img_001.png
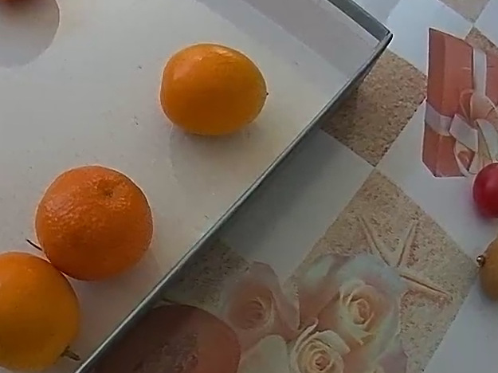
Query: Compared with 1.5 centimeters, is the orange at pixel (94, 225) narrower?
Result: No
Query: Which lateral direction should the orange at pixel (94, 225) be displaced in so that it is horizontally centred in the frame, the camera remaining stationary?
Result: right
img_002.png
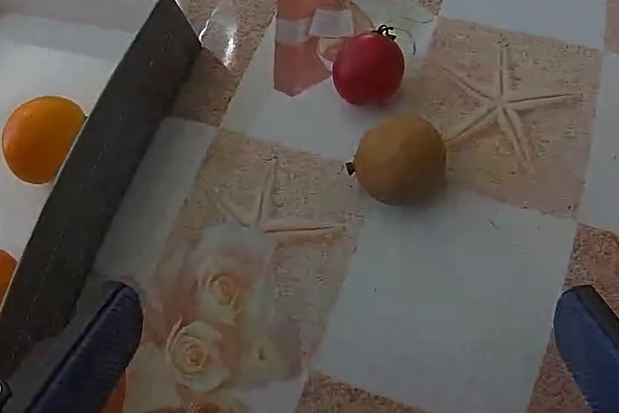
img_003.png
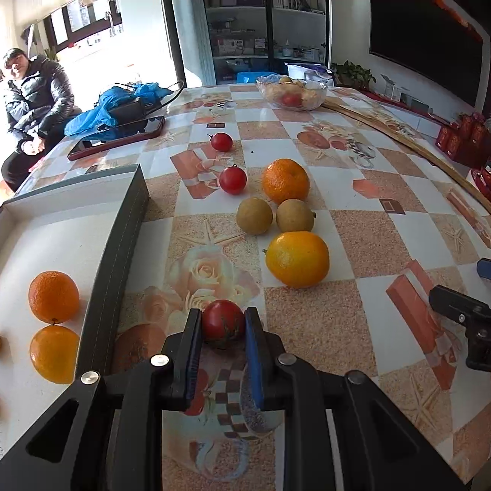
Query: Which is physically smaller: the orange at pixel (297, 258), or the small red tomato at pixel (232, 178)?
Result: small red tomato
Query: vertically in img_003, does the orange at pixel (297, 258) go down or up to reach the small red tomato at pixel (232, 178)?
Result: up
